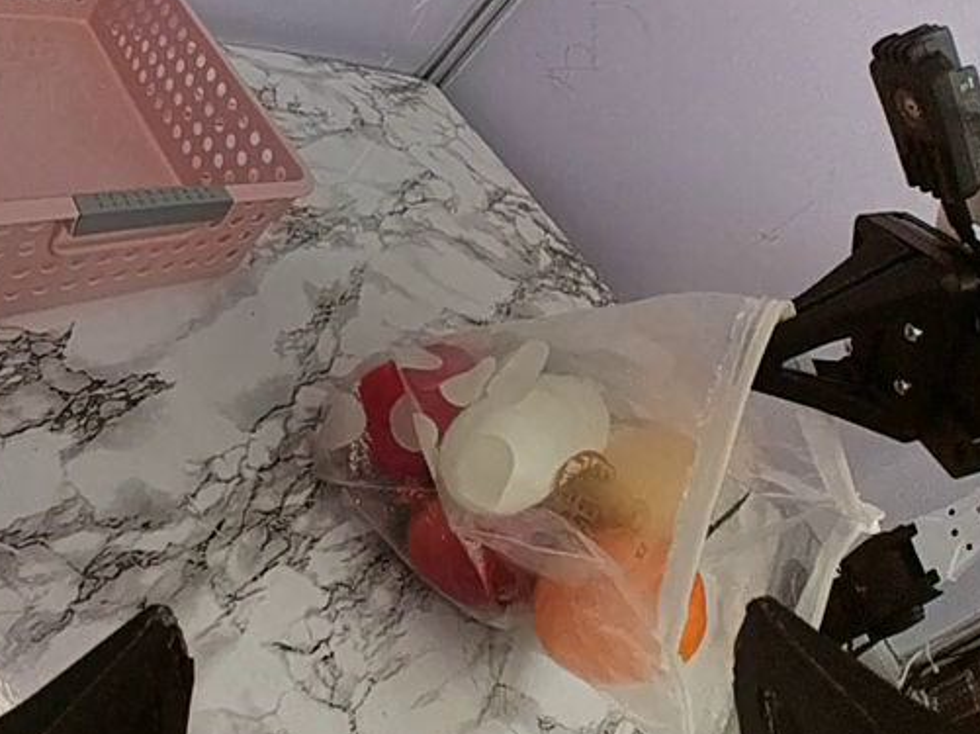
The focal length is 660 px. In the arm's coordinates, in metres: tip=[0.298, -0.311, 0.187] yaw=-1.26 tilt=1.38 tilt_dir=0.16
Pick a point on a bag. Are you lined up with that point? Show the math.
Bag: at (736, 412)
Going straight down, the gripper lands: below the image
Gap right in the image ≈ 0.083 m
Gap up in the image ≈ 0.077 m
Image right, in the arm's axes = (cos(yaw), sin(yaw)) = (cos(-1.26), sin(-1.26)) = (0.306, -0.952)
Image up, in the arm's axes = (-sin(yaw), cos(yaw)) = (0.952, 0.306)
Move = gap right × image right + gap up × image up = 0.083 × (0.306, -0.952) + 0.077 × (0.952, 0.306) = (0.099, -0.055) m
New position = tip + move = (0.298, -0.311) + (0.099, -0.055) = (0.397, -0.366) m
Distance to move = √(0.099² + (-0.055)²) = 0.113 m
Lined up (within 0.02 m)? 0.113 ≥ 0.02, so no
